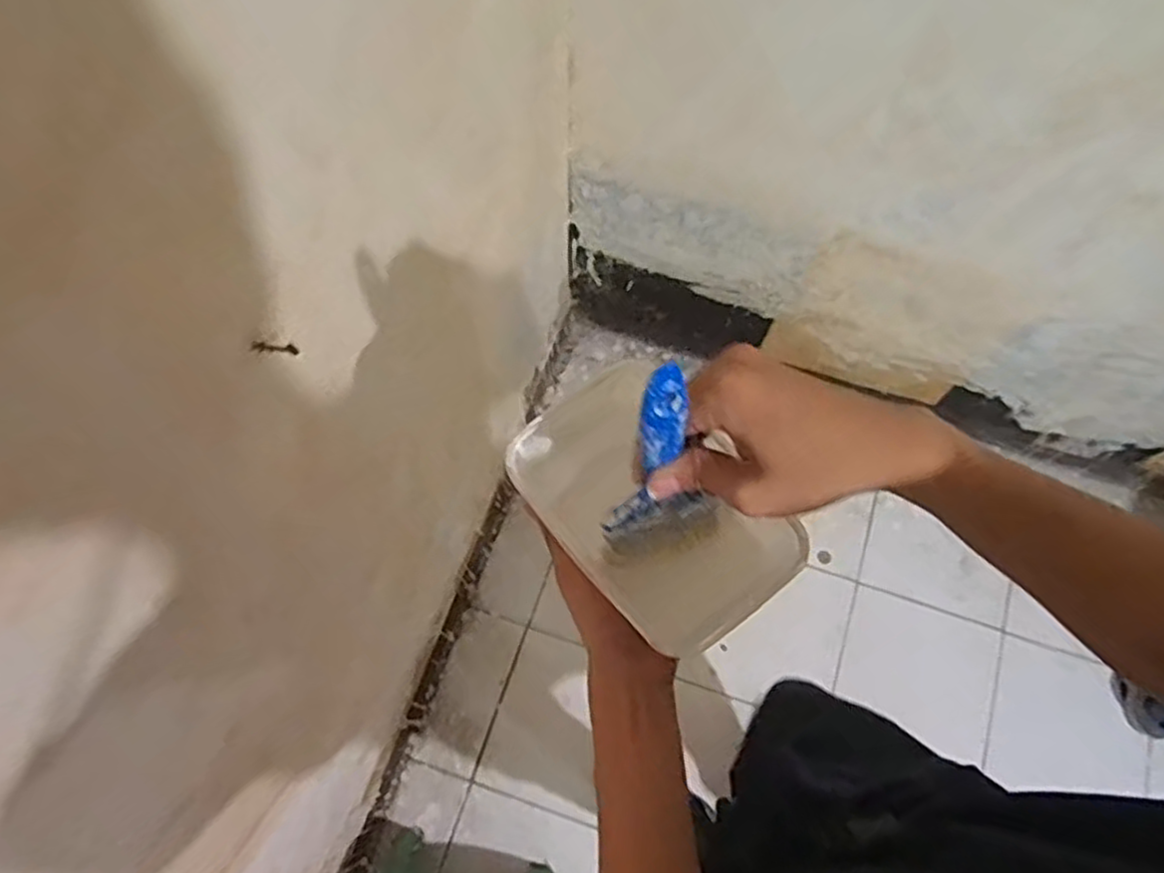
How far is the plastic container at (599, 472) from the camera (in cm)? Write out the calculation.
Edge pixels: (555, 402), (751, 617)
Physical size parallel to the image plane ≈ 18.6 cm
Size in pixels = √((751 - 555)² + (617 - 402)²) = 291 px
Focal length ≈ 740 px
Distance from the camera = focal length · physical size / size in pixels = 740 · 18.6 / 291 = 47.3 cm
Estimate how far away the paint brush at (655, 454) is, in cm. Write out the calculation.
Edge pixels: (679, 365), (621, 556)
Physical size parallel to the image plane ≈ 10.6 cm
Size in pixels = √((679 - 621)² + (556 - 365)²) = 200 px
Distance from the camera = focal length · physical size / size in pixels = 740 · 10.6 / 200 = 39.2 cm
